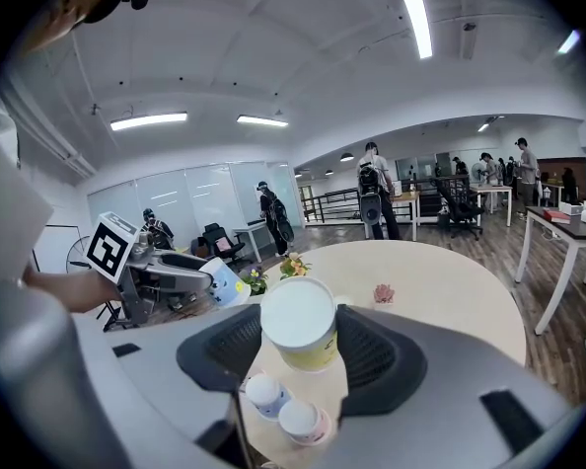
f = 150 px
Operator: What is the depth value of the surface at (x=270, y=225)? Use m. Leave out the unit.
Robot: 2.846
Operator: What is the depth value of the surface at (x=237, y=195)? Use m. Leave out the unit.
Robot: 3.533
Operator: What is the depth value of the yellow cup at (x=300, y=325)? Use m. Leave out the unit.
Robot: 0.087
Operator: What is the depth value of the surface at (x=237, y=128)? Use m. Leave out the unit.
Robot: 3.302
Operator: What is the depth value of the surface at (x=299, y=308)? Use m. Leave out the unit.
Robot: 0.096
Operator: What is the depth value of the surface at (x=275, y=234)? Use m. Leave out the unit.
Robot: 2.877
